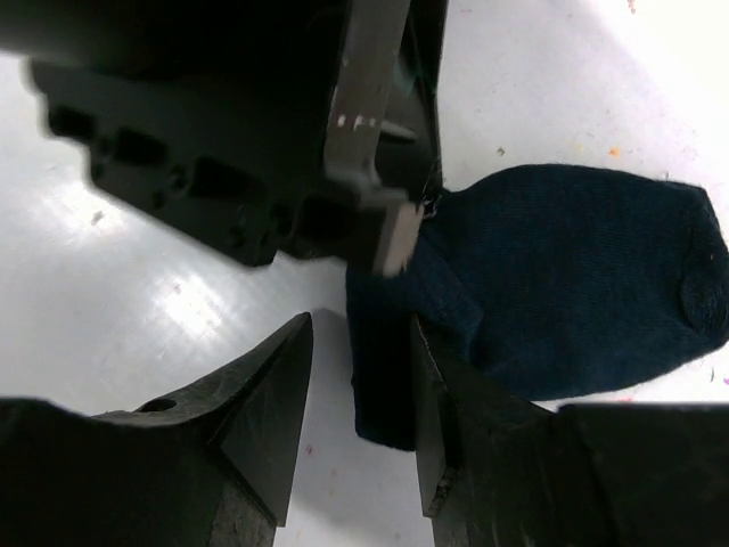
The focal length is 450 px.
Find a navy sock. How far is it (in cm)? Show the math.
Pixel: (570, 274)
Endpoints: (494, 173), (559, 398)
Size in pixels = √((559 − 494)² + (398 − 173)²) = 234 px
Physical size ≈ 8.1 cm
Depth = focal length × physical size ÷ size in pixels = 450 × 8.1 ÷ 234 = 15.6 cm
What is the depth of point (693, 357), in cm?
15.5
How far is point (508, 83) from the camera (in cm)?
16.2
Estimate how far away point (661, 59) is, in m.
0.167
